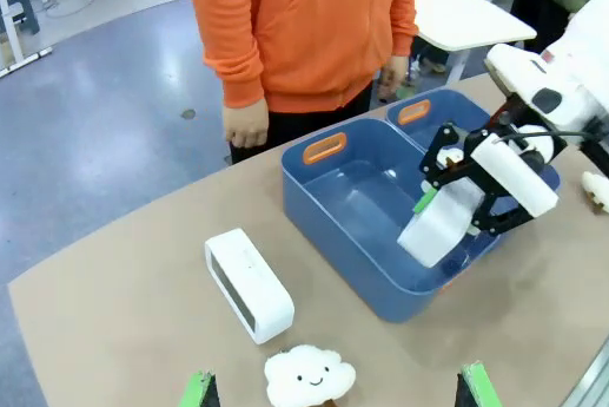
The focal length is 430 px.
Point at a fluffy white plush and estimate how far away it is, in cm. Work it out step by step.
Location: (306, 376)
Endpoints: (267, 385), (349, 365)
Size in pixels = sqrt((349 - 267)^2 + (385 - 365)^2) = 84 px
Real size ≈ 9.5 cm
Distance = focal length * real size / size in pixels = 430 * 9.5 / 84 = 48.6 cm
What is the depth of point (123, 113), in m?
1.977
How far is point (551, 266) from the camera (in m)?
0.657
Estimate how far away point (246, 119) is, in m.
0.679
